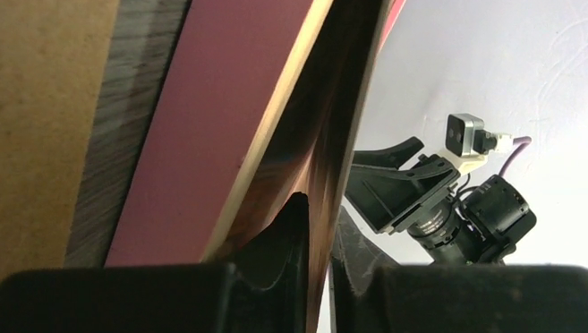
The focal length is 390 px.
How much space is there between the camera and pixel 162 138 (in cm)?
7.9

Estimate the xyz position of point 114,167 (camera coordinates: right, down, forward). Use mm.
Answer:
(-34, 0, 76)

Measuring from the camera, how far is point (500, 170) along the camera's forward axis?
592mm

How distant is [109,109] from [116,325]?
0.137 feet

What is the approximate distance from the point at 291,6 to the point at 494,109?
589 millimetres

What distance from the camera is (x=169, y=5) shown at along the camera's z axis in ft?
0.211

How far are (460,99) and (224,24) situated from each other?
0.576m

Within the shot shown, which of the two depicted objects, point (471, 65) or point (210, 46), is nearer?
point (210, 46)

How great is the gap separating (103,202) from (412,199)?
1.117 ft

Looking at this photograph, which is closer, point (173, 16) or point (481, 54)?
point (173, 16)

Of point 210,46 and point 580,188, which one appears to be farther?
point 580,188

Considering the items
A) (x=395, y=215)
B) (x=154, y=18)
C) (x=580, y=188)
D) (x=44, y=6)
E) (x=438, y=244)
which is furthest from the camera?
(x=580, y=188)

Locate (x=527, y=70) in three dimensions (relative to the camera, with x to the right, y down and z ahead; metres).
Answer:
(0.340, -0.140, 0.529)

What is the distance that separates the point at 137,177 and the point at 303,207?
61 millimetres

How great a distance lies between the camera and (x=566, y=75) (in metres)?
0.516

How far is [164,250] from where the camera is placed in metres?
0.087

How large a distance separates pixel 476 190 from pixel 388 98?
0.228 meters

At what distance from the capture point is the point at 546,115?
545 mm

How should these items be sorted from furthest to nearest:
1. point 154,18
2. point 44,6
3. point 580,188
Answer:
point 580,188
point 154,18
point 44,6

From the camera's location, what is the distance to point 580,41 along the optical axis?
49.5cm

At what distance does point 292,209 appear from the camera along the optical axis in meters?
0.130

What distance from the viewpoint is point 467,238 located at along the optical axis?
42.1 centimetres

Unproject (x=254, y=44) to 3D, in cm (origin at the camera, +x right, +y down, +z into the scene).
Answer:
(-0.7, -2.2, 6.9)
